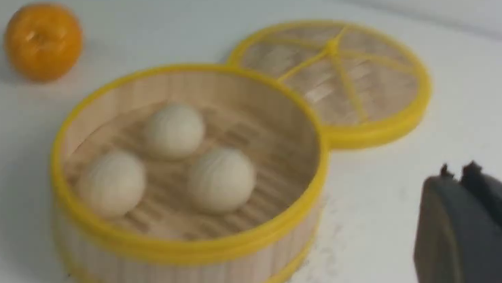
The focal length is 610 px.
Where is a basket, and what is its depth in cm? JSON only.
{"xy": [176, 248], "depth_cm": 39.4}
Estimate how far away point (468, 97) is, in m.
0.66
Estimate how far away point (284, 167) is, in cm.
52.1
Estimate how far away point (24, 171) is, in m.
0.56
